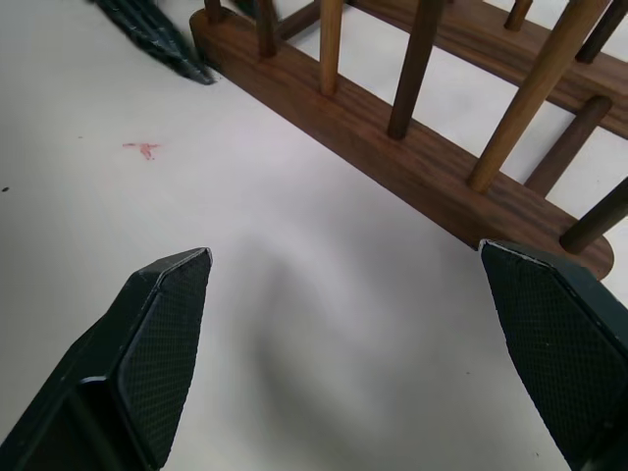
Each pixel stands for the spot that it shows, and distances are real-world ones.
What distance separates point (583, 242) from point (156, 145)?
0.583 feet

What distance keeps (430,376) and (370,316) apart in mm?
28

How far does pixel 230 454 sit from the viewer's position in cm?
11.7

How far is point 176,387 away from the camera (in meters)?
0.08

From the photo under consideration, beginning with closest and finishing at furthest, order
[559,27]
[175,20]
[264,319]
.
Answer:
1. [559,27]
2. [264,319]
3. [175,20]

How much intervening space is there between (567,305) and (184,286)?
0.07 meters

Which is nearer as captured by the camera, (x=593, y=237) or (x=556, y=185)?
(x=593, y=237)

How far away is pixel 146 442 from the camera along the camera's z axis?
6.4 cm

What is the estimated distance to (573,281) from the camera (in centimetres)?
7.1

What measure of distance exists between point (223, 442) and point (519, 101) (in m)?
0.14

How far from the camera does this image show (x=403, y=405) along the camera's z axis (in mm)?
122

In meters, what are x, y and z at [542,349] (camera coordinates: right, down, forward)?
(0.046, 0.023, 0.075)

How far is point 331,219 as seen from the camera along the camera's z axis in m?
0.16

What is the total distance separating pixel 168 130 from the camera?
0.620 ft

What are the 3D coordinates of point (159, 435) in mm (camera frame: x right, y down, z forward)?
(-27, 36, 69)

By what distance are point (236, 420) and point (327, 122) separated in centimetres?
12.2

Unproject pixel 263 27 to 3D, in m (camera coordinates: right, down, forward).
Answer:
(-0.021, -0.095, 0.176)

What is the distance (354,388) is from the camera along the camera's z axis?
12.6cm

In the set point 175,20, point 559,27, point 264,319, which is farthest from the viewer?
point 175,20

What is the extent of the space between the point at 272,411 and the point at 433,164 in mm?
106

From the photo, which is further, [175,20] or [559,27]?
[175,20]

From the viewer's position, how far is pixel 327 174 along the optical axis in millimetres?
174
